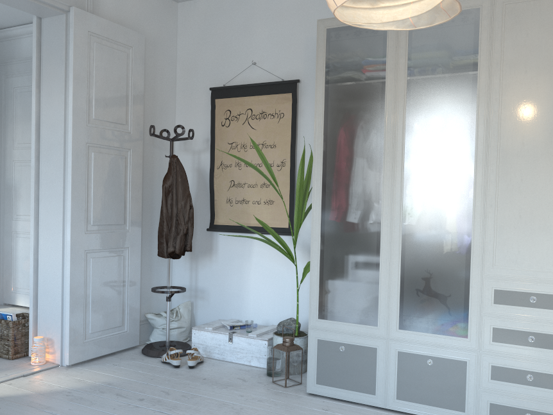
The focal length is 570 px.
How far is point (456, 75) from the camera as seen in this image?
5.59 metres

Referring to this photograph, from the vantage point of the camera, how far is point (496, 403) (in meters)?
2.80

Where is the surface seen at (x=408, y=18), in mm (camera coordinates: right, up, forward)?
(355, 508, 1545)

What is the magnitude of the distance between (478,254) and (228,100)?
2356mm

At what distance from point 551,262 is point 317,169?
131 centimetres

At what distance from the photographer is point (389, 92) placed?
3.08 m

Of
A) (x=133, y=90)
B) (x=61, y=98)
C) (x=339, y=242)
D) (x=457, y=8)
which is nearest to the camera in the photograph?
(x=457, y=8)

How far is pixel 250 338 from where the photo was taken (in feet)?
12.7

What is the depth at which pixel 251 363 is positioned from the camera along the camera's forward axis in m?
3.87

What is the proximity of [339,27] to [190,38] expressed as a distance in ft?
9.58

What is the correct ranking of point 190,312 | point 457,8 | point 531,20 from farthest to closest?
point 190,312 > point 531,20 > point 457,8

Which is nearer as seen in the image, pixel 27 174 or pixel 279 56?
pixel 279 56

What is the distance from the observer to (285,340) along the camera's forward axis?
11.4 feet

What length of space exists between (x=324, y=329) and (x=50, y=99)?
2.34 metres

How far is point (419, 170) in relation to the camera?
5.55 meters

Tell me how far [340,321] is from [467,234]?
1662mm

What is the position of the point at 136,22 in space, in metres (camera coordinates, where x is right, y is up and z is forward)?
(-1.05, 1.39, 4.31)

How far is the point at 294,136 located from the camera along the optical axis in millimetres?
4161

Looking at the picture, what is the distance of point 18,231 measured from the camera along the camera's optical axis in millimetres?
5751

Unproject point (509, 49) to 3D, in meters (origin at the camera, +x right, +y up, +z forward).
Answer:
(1.14, 0.77, 2.80)

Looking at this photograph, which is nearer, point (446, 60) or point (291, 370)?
point (291, 370)

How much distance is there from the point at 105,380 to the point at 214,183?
171 cm

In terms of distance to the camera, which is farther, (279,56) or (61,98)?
(279,56)
